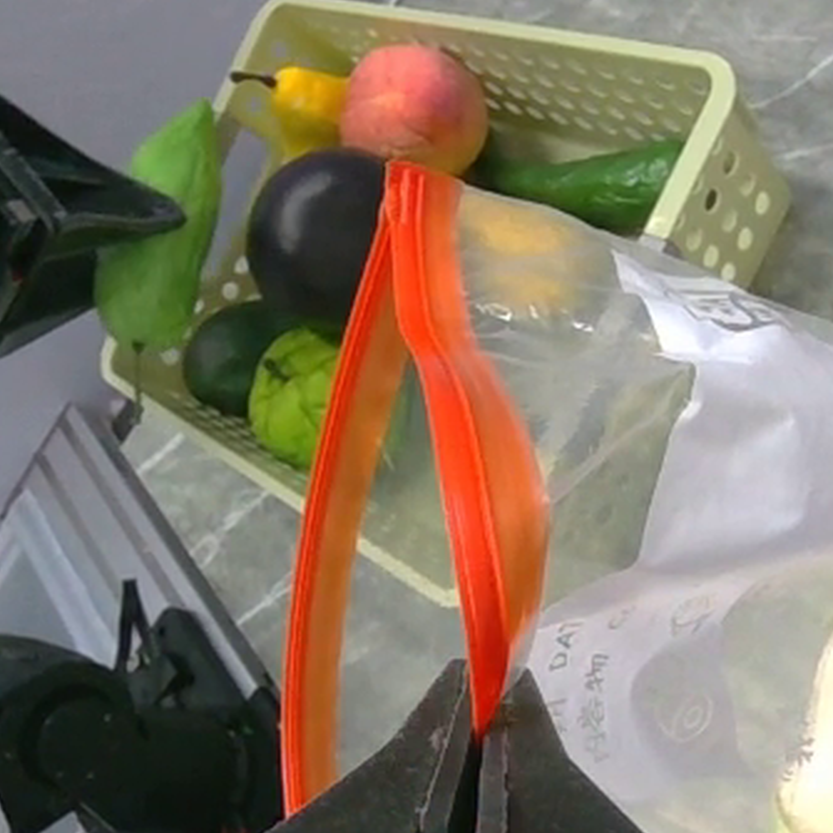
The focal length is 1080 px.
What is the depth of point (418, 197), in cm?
18.0
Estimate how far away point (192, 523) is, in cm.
60.7
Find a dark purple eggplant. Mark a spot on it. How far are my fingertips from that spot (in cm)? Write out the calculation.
Where the fingertips would meet: at (487, 685), depth: about 14.9 cm
Dark purple eggplant: at (314, 207), depth: about 41.7 cm
Forward = object depth - fingertip depth = 41.7 - 14.9 = 26.8 cm
Right of the fingertips: about -7.7 cm
Down from the fingertips: about -15.1 cm
Straight-line distance = sqrt(forward^2 + right^2 + down^2) = sqrt(26.8^2 + (-7.7)^2 + (-15.1)^2) = 31.7 cm
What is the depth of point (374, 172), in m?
0.421
